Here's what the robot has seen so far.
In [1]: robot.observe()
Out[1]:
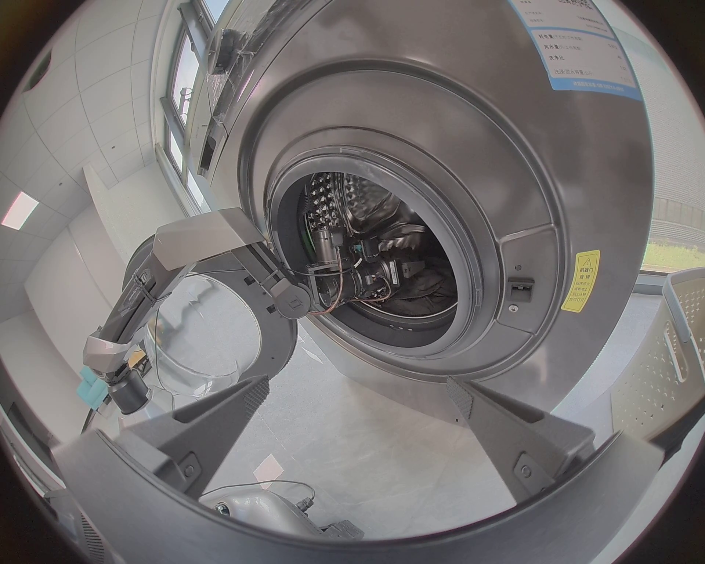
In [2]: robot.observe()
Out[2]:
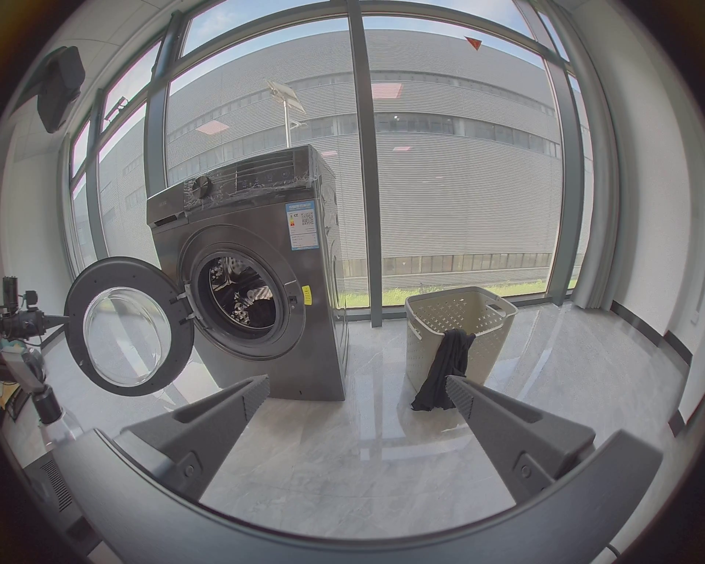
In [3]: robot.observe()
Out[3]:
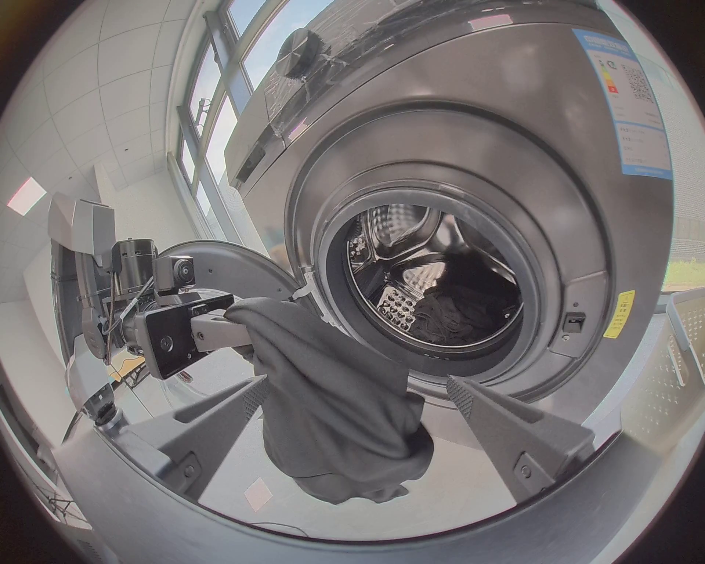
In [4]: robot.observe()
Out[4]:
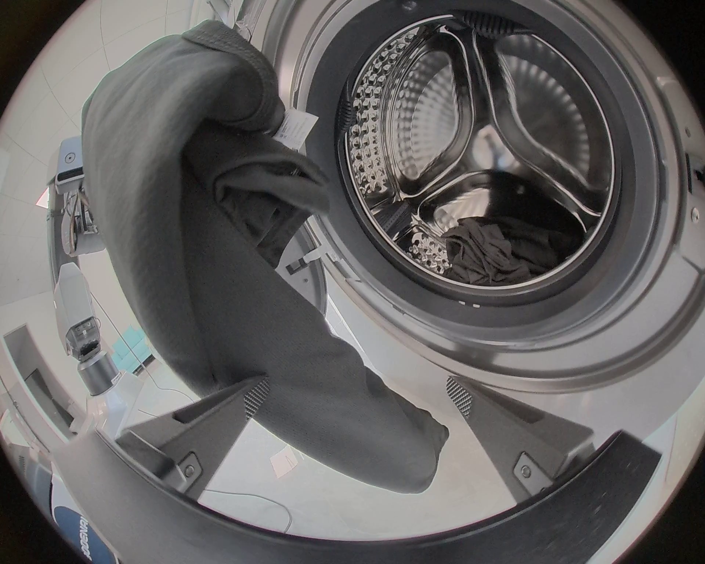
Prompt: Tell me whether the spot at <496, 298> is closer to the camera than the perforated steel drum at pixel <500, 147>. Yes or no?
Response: Yes.

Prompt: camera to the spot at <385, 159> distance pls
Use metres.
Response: 0.412

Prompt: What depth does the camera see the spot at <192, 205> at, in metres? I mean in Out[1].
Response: 2.590

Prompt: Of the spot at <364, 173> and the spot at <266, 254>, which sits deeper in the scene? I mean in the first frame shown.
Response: spot at <266, 254>

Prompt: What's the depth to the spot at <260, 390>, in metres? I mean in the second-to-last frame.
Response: 0.088

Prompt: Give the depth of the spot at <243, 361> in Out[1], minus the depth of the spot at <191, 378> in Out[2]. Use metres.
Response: -0.326

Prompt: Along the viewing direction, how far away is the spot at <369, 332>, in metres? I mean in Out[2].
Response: 1.098

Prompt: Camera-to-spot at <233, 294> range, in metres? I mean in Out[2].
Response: 0.680

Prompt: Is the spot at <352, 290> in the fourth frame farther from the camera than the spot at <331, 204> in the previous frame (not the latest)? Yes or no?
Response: Yes.

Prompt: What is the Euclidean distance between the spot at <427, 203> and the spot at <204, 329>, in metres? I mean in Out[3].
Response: 0.215

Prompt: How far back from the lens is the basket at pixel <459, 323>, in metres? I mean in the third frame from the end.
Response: 0.799

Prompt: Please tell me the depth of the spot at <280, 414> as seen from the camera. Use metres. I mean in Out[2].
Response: 0.626

